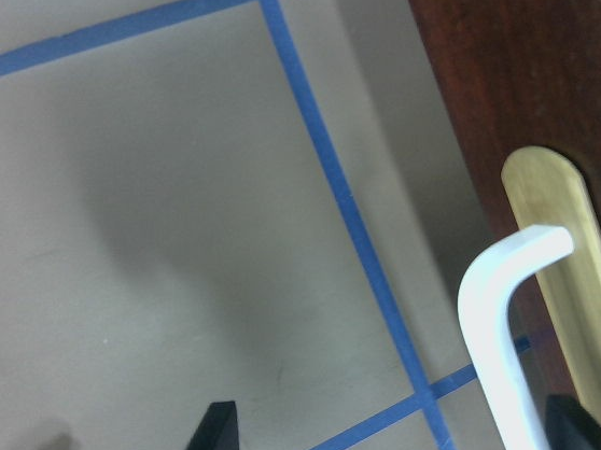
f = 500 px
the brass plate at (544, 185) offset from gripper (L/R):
right: 4.2 cm
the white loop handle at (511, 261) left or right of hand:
right
